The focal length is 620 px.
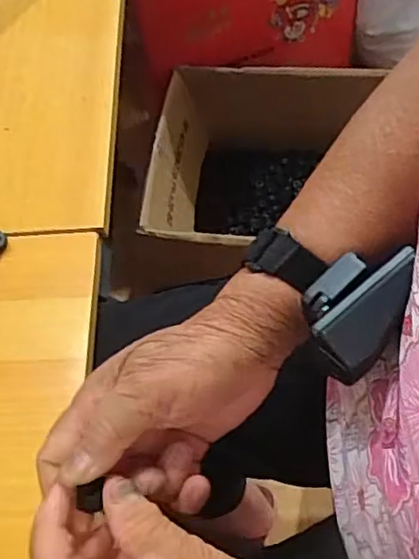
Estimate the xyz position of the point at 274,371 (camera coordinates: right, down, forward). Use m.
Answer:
(0.035, 0.049, 0.322)

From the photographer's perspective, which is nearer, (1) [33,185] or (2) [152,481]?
(2) [152,481]

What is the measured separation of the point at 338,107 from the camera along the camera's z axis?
1.006 m

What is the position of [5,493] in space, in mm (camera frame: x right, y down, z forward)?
(-129, 137, 394)

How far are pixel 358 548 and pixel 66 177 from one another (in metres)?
0.352

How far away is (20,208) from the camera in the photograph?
494 mm

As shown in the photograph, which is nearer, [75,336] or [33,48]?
[75,336]

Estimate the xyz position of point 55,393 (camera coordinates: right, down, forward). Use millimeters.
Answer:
(-103, 78, 421)

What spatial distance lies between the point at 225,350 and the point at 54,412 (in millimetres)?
173

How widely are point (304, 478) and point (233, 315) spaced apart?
0.219 m

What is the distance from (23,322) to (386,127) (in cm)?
28.2

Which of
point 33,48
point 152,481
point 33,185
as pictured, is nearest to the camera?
point 152,481

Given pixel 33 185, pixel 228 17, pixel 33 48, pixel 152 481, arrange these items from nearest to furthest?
1. pixel 152 481
2. pixel 33 185
3. pixel 33 48
4. pixel 228 17

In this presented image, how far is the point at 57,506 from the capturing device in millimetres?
277

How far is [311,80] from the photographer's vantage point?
963mm

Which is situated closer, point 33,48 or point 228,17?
point 33,48

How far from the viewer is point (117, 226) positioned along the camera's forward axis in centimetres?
105.6

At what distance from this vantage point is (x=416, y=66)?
0.312 m

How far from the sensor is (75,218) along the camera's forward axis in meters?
0.485

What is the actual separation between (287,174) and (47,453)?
2.707 ft

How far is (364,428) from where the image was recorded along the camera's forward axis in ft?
1.065

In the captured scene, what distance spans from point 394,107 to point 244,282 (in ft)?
0.378

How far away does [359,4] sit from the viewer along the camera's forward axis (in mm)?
1008
